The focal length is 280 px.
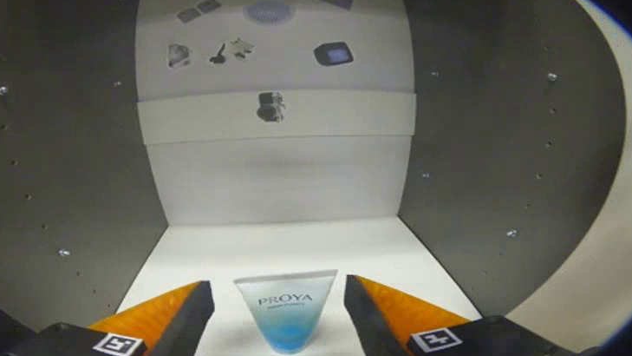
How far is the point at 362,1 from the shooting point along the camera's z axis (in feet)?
0.970

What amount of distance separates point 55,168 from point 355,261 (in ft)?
1.062

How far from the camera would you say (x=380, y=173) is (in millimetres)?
385

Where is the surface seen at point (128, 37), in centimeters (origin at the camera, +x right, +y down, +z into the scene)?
(-23.1, -21.4, 26.4)

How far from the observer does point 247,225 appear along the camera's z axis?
1.271ft

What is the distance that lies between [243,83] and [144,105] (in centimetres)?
13.5

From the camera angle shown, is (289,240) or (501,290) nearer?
(501,290)

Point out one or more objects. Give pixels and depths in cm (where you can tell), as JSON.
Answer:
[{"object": "white-and-blue cosmetic tube", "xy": [287, 311]}, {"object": "white cabinet floor", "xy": [279, 248], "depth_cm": 33.2}]

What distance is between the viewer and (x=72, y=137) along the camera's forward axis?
0.603 feet

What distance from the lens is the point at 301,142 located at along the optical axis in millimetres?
358

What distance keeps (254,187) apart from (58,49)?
0.307 m

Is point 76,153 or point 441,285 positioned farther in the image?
point 441,285

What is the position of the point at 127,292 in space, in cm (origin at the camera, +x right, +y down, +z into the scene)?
(-20.5, 14.5, 23.9)

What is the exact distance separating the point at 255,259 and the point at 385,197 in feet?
0.681

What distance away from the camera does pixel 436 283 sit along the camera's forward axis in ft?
0.885

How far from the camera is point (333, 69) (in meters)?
0.328

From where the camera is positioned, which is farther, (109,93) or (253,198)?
(253,198)

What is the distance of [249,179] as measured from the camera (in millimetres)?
369
